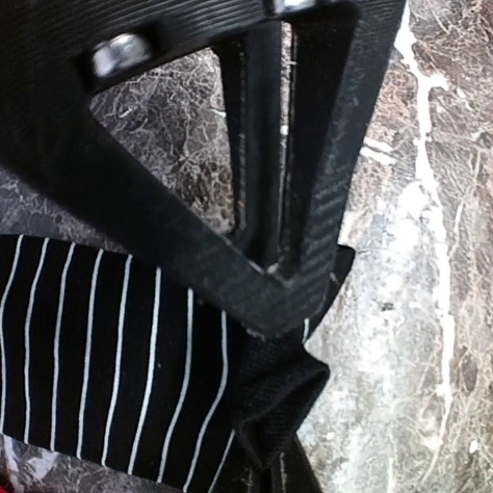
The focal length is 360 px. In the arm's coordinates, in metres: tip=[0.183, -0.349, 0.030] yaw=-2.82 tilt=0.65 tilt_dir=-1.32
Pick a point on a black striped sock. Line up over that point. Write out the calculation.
Black striped sock: pixel (70, 348)
Spot straight below the gripper: (261, 414)
Error right in the image ≈ -0.066 m
Error up in the image ≈ 0.020 m
Image right, in the arm's axes = (cos(yaw), sin(yaw)) = (cos(-2.82), sin(-2.82)) = (-0.949, -0.316)
Image up, in the arm's axes = (-sin(yaw), cos(yaw)) = (0.316, -0.949)
Move = error right · image right + error up · image up = -0.066 · (-0.949, -0.316) + 0.020 · (0.316, -0.949) = (0.069, 0.002) m
New position = tip + move = (0.183, -0.349) + (0.069, 0.002) = (0.252, -0.347) m
Length of the move = √(0.069² + 0.002²) = 0.069 m
Lined up already (within 0.02 m)? 0.069 ≥ 0.02, so no
